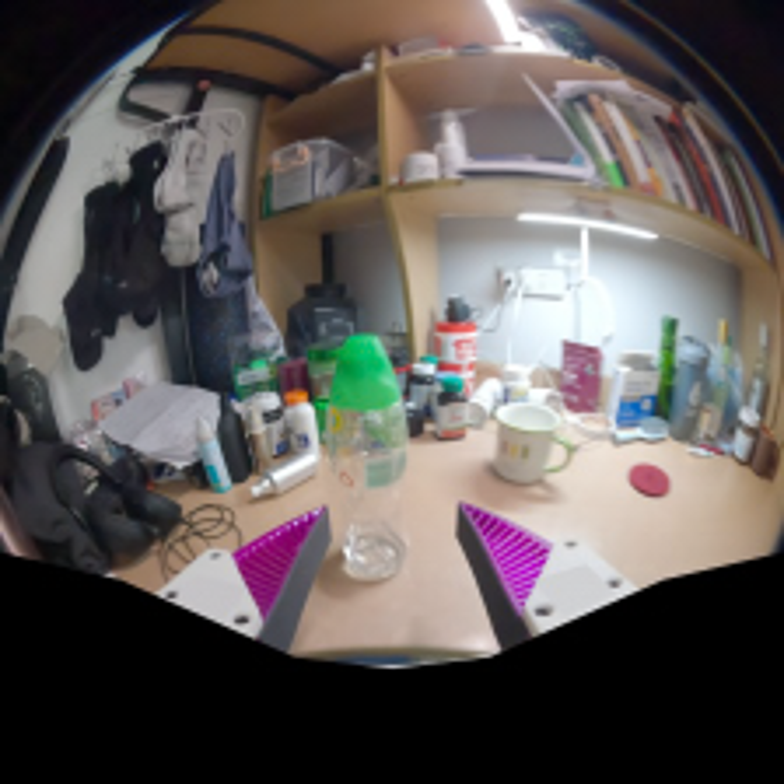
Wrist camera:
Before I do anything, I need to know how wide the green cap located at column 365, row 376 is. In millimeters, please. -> 41 millimeters
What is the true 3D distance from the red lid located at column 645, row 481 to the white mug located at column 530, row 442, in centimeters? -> 23.5 centimeters
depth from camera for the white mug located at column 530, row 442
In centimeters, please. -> 37.5 centimeters
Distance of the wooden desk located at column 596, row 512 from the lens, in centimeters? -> 31.3 centimeters
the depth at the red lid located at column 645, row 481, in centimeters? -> 34.0 centimeters
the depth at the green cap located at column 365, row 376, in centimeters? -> 21.7 centimeters
